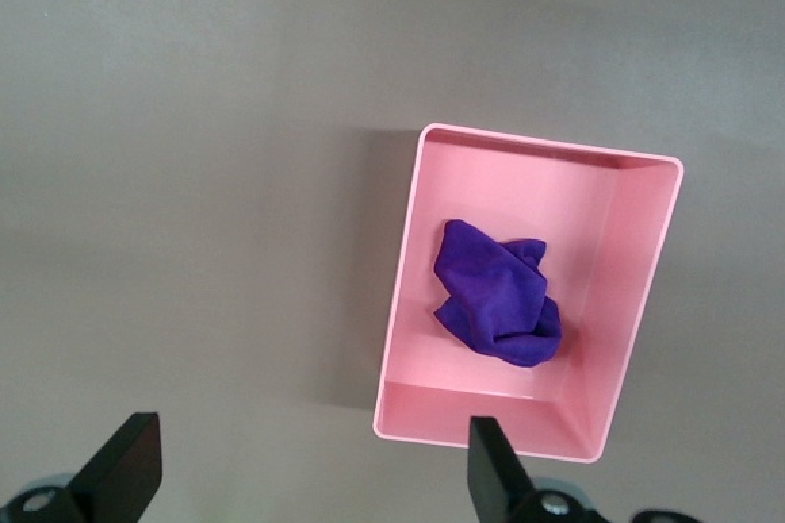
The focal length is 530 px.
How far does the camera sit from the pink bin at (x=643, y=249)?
I'd say 51 centimetres.
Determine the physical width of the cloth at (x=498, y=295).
Around 14 centimetres across.
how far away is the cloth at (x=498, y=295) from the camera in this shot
Roughly 56 centimetres.
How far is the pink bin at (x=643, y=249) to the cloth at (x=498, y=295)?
Estimated: 15 centimetres.
